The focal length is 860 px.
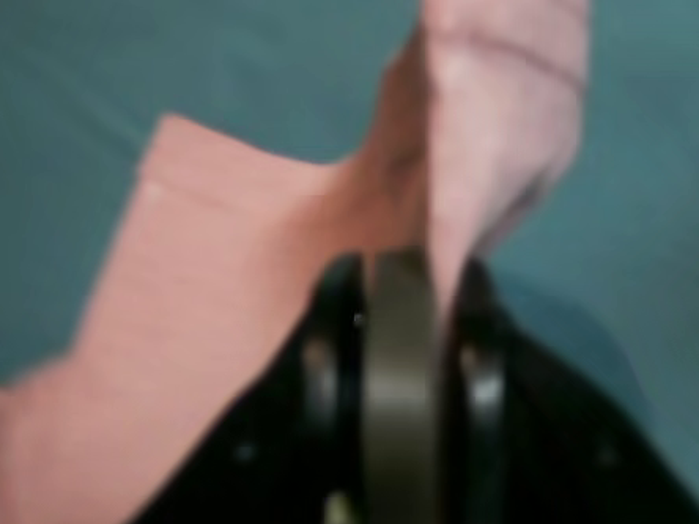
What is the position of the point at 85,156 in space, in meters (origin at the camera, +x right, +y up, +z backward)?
(-0.075, 0.029, -0.261)

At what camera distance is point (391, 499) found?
91mm

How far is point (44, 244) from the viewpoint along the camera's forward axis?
26.5 cm

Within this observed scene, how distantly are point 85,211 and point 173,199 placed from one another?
0.03 metres

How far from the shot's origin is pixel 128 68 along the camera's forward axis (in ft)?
0.84

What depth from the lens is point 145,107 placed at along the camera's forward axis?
25.2cm

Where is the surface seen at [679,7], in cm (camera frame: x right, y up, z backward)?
(6.7, 5.1, -17.5)

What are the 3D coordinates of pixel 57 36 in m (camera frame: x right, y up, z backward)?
(-0.086, 0.066, -0.275)

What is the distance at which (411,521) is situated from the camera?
9.1cm

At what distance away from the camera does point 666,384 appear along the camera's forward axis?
0.535 ft

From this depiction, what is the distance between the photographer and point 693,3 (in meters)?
0.17

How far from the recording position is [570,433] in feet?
0.26

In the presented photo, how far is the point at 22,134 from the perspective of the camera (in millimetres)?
278
